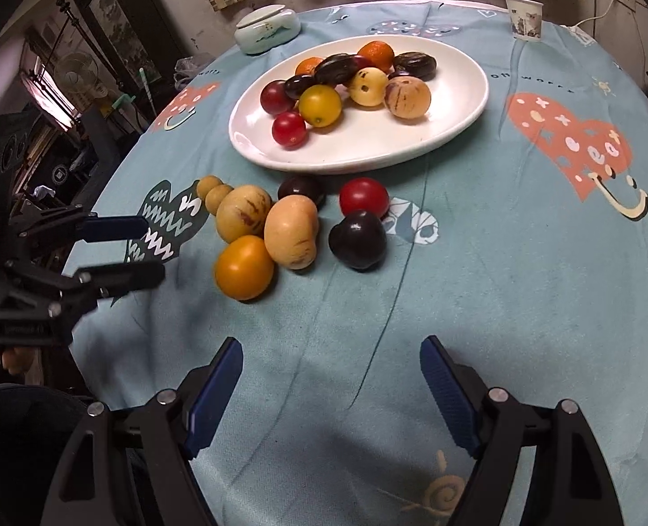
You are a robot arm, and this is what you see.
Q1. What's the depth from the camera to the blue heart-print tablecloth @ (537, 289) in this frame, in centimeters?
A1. The blue heart-print tablecloth @ (537, 289) sits about 12.6 cm away.

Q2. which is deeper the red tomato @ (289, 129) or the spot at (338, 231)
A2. The red tomato @ (289, 129) is further.

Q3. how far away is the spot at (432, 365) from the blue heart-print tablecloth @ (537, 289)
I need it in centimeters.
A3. roughly 9.1 cm

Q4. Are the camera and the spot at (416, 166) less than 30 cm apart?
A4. yes

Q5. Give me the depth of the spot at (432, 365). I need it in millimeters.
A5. The spot at (432, 365) sits about 99 mm away.

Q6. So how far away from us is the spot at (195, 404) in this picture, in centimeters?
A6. Approximately 7.0 cm.

